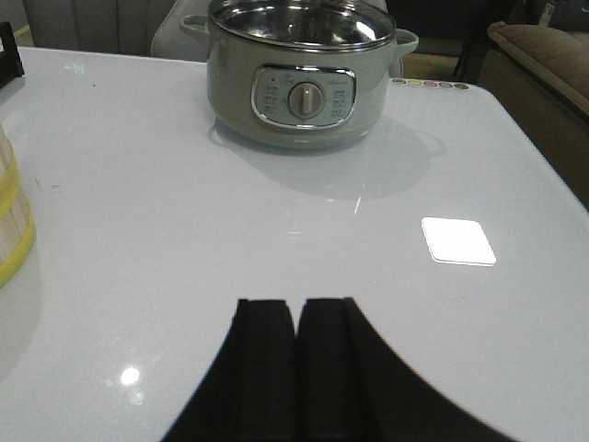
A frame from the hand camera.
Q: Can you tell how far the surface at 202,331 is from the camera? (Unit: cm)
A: 36cm
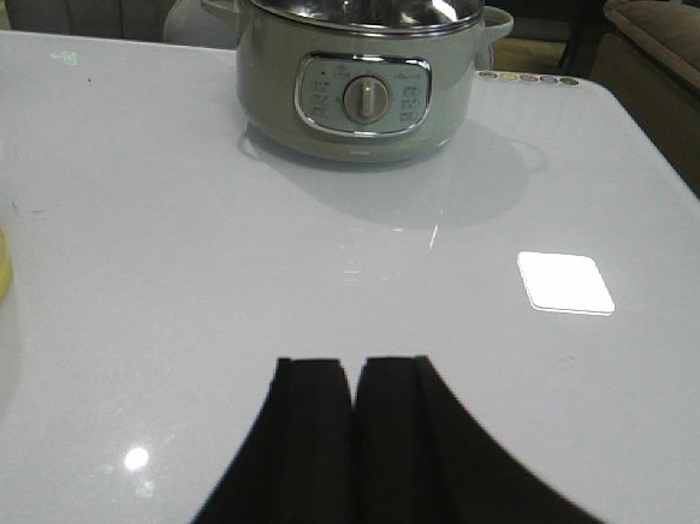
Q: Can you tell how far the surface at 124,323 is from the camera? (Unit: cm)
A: 40cm
